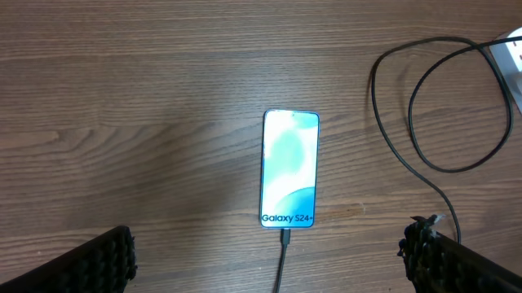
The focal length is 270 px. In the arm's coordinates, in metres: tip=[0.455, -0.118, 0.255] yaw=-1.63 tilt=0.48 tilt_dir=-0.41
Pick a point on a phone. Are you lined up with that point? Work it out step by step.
Phone: at (290, 131)
Spot straight below the gripper: (225, 170)
Error right in the image ≈ 0.084 m
Error up in the image ≈ 0.052 m
Image right, in the arm's axes = (cos(yaw), sin(yaw)) = (cos(-1.63), sin(-1.63)) = (-0.059, -0.998)
Image up, in the arm's axes = (-sin(yaw), cos(yaw)) = (0.998, -0.059)
Move = error right × image right + error up × image up = 0.084 × (-0.059, -0.998) + 0.052 × (0.998, -0.059) = (0.047, -0.087) m
Target = tip + move = (0.455, -0.118) + (0.047, -0.087) = (0.502, -0.205) m
Length of the move = √(0.047² + (-0.087)²) = 0.099 m
Lined up (within 0.02 m)? 0.099 ≥ 0.02, so no
